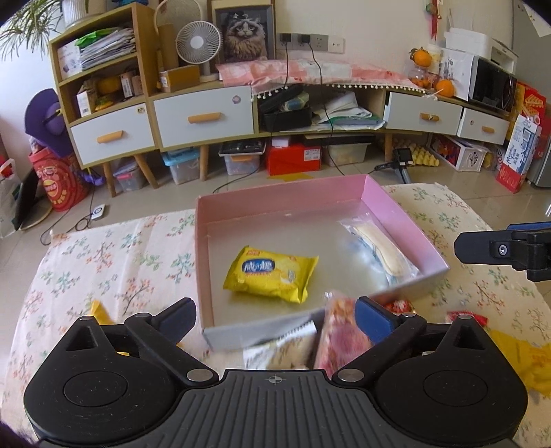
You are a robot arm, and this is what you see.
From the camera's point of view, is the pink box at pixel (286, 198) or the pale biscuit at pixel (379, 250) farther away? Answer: the pink box
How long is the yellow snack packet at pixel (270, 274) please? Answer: approx. 0.081 metres
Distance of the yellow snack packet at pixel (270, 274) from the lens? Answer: approx. 0.251 metres
